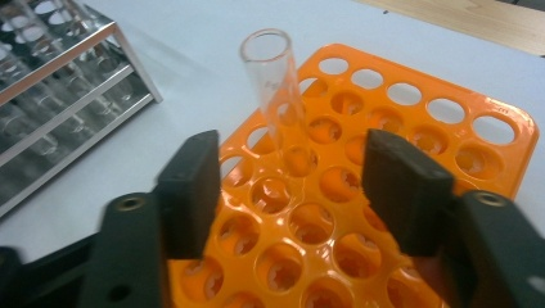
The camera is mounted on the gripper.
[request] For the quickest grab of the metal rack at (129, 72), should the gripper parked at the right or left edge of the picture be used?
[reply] left
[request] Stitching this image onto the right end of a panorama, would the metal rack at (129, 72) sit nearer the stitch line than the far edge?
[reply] yes
